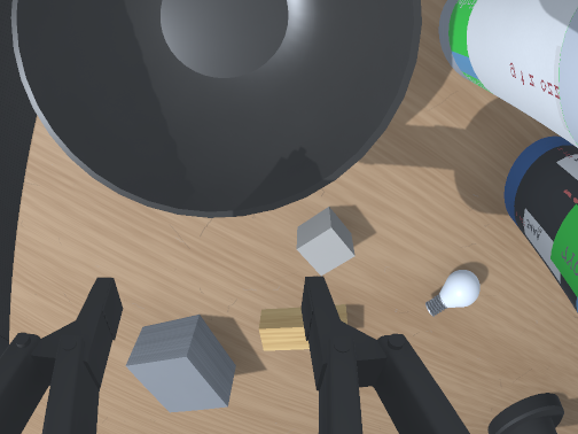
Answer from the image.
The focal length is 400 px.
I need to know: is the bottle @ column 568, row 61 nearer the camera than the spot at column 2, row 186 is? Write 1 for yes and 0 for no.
1
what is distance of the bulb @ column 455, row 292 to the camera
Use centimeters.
I'd say 23.6 centimeters.
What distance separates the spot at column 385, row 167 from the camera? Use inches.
Roughly 8.6 inches from the viewpoint.
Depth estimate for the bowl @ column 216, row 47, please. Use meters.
Estimated at 0.184 meters.
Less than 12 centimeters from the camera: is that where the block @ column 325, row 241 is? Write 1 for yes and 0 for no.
0
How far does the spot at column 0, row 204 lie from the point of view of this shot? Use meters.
Maybe 0.991 meters.
